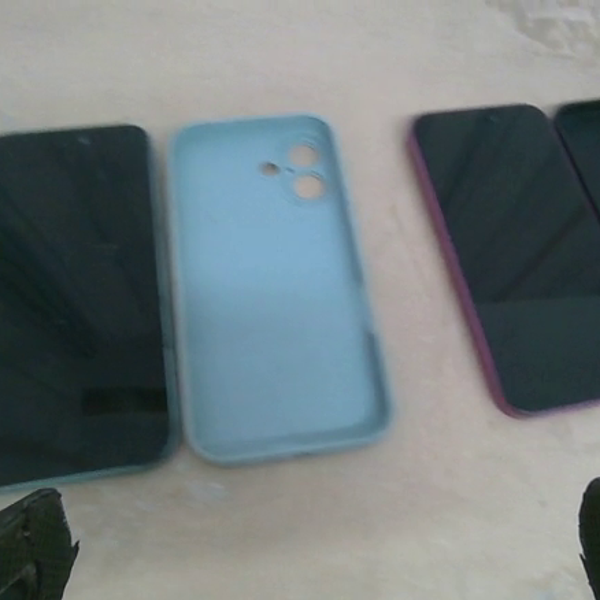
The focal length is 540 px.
If the phone at (69, 339) were knocked straight sideways toward the farther of the photo's left and right edges, which edge would it head for, left or right?
Answer: Right.
From which side should air be blown at the phone at (69, 339) to move it away from the photo's middle, left or right?
Answer: Right.
